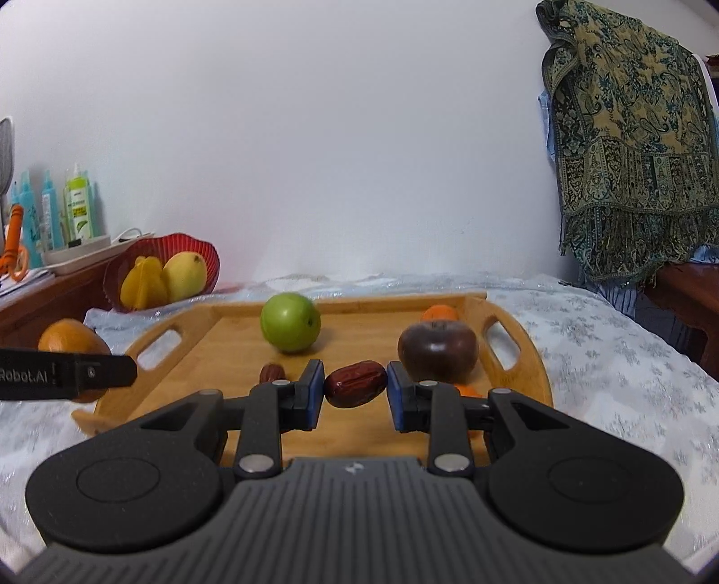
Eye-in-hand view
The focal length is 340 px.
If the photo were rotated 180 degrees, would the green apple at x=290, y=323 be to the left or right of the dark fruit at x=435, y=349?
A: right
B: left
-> A: right
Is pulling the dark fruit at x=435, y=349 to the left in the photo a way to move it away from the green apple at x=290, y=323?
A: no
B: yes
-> A: no
